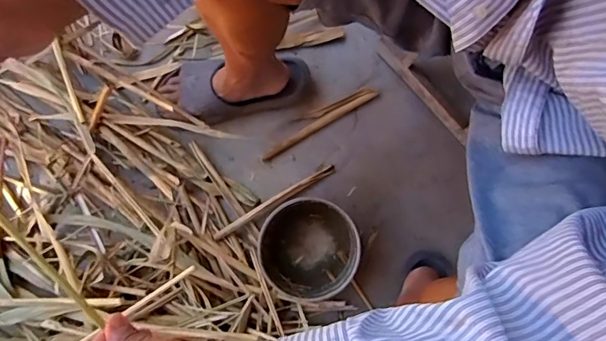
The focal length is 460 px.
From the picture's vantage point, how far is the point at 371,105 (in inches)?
33.07

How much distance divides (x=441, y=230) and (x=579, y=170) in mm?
421

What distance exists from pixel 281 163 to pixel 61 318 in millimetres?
423

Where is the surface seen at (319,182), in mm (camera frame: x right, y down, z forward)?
(29, 21, 818)

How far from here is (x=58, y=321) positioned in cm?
71.6

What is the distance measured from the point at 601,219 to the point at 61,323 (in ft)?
2.393

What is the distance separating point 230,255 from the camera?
79.5 cm

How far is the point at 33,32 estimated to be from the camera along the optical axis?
0.294 metres

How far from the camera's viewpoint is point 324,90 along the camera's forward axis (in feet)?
2.769

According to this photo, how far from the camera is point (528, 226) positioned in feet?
1.282

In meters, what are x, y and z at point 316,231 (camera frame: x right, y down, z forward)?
(0.023, 0.105, 0.798)

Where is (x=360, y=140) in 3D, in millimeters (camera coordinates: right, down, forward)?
(106, -55, 836)

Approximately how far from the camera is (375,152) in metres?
0.832

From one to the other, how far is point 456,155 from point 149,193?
21.53 inches

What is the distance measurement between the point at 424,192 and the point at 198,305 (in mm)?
432

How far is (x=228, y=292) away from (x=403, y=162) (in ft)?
1.244

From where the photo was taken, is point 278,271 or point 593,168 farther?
point 278,271

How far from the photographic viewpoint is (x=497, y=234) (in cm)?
40.2

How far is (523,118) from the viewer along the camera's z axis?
411 mm

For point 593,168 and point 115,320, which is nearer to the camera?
point 115,320

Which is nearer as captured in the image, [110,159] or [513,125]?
[513,125]

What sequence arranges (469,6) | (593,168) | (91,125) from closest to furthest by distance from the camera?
(469,6) < (593,168) < (91,125)

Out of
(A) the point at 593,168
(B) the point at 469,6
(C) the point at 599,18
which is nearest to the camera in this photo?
(C) the point at 599,18
